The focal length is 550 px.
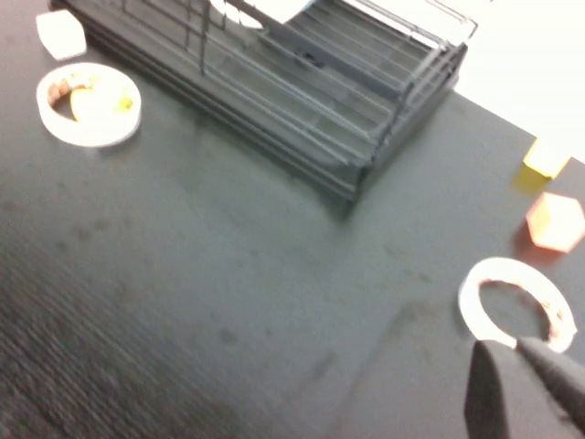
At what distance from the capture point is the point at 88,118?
51.8 centimetres

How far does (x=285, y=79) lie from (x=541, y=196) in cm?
32.0

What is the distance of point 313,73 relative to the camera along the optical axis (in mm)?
666

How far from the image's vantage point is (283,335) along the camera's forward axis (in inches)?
17.63

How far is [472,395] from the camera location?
116 millimetres

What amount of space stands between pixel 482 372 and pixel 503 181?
56.5 cm

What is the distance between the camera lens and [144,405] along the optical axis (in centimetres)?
39.1

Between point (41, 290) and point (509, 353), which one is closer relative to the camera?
point (509, 353)

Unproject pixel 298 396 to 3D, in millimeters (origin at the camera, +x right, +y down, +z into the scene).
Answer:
(6, 124, 419)

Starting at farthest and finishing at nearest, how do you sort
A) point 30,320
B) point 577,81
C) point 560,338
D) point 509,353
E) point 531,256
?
point 577,81 > point 531,256 > point 560,338 > point 30,320 > point 509,353

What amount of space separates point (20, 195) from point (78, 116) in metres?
0.10

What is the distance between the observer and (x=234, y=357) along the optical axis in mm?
427

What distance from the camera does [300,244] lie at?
1.666 ft

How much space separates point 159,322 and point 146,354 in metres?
0.03

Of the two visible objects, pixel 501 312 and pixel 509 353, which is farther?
pixel 501 312

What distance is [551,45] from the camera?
0.67m

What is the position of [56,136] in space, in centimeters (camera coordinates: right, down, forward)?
(-21.8, -8.8, 52.0)

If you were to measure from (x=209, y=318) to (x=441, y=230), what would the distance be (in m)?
0.26

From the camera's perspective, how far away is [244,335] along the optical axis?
17.32 inches

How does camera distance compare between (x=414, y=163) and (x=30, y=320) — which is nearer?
(x=30, y=320)

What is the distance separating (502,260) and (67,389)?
392mm

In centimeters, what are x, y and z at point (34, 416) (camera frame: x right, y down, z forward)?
(-17.1, 12.3, 37.2)

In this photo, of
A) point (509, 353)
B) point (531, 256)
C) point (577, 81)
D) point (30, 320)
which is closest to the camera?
point (509, 353)
